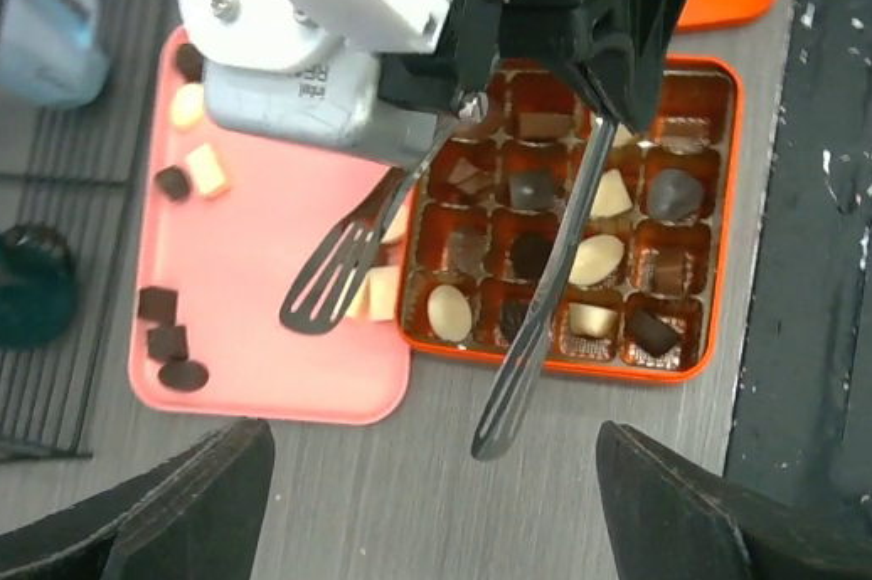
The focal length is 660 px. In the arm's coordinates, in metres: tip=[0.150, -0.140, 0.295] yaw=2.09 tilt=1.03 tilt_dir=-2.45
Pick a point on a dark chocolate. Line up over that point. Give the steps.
Dark chocolate: at (645, 328)
Going straight down, the gripper lands at: (560, 440)
Gap right in the image ≈ 0.054 m
Gap up in the image ≈ 0.065 m
Image right, in the arm's axes = (cos(yaw), sin(yaw)) = (cos(2.09), sin(2.09)) = (-0.496, 0.868)
Image up, in the arm's axes = (-sin(yaw), cos(yaw)) = (-0.868, -0.496)
Move = gap right * image right + gap up * image up = 0.054 * (-0.496, 0.868) + 0.065 * (-0.868, -0.496) = (-0.083, 0.015) m
New position = tip + move = (0.150, -0.140) + (-0.083, 0.015) = (0.067, -0.125) m
Distance to move = sqrt((-0.083)^2 + 0.015^2) = 0.084 m
Lined up already (within 0.02 m)? 0.084 >= 0.02, so no
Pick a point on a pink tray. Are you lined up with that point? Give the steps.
Pink tray: at (231, 251)
Going straight down, the gripper lands at: (560, 440)
Gap right in the image ≈ -0.237 m
Gap up in the image ≈ 0.141 m
Image right, in the arm's axes = (cos(yaw), sin(yaw)) = (cos(2.09), sin(2.09)) = (-0.496, 0.868)
Image up, in the arm's axes = (-sin(yaw), cos(yaw)) = (-0.868, -0.496)
Move = gap right * image right + gap up * image up = -0.237 * (-0.496, 0.868) + 0.141 * (-0.868, -0.496) = (-0.005, -0.276) m
New position = tip + move = (0.150, -0.140) + (-0.005, -0.276) = (0.145, -0.416) m
Distance to move = sqrt((-0.005)^2 + (-0.276)^2) = 0.276 m
Lined up (within 0.02 m)? 0.276 >= 0.02, so no
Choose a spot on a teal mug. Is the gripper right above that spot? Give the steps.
Teal mug: at (5, 298)
Going straight down, the gripper lands at: (560, 440)
Gap right in the image ≈ -0.367 m
Gap up in the image ≈ 0.099 m
Image right, in the arm's axes = (cos(yaw), sin(yaw)) = (cos(2.09), sin(2.09)) = (-0.496, 0.868)
Image up, in the arm's axes = (-sin(yaw), cos(yaw)) = (-0.868, -0.496)
Move = gap right * image right + gap up * image up = -0.367 * (-0.496, 0.868) + 0.099 * (-0.868, -0.496) = (0.096, -0.368) m
New position = tip + move = (0.150, -0.140) + (0.096, -0.368) = (0.246, -0.508) m
Distance to move = sqrt(0.096^2 + (-0.368)^2) = 0.380 m
Lined up (within 0.02 m)? 0.380 >= 0.02, so no
